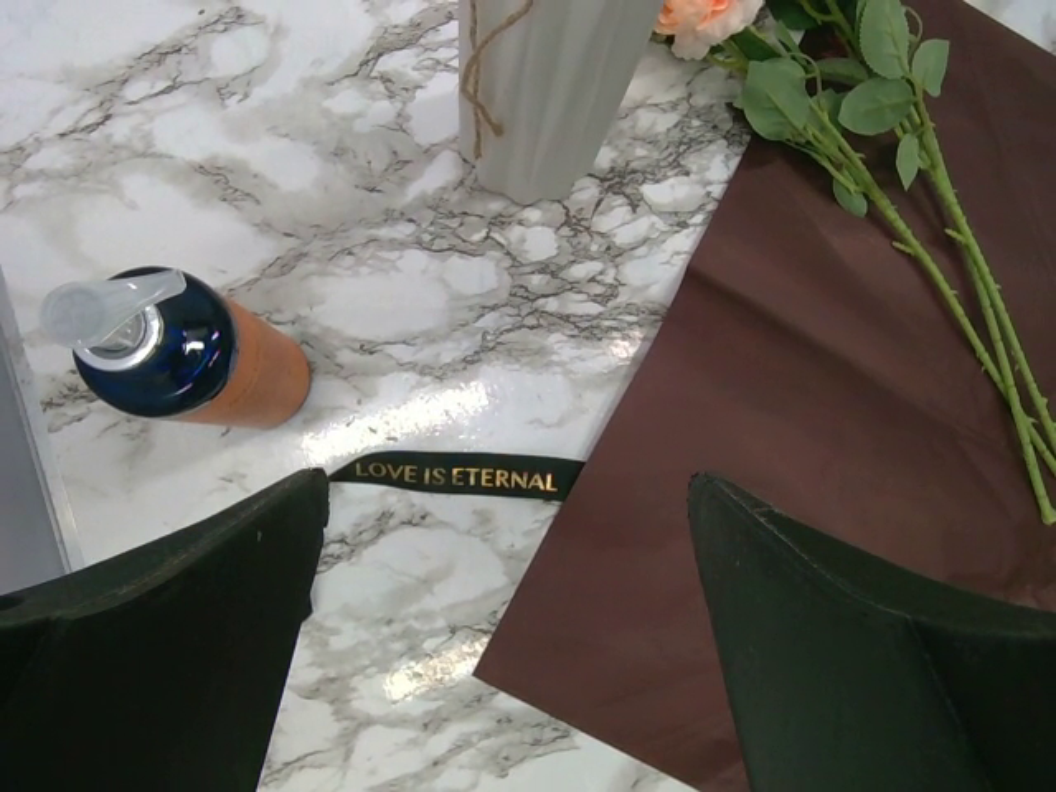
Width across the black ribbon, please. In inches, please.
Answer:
0.9
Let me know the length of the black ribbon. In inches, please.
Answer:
5.1
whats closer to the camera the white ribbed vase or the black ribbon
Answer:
white ribbed vase
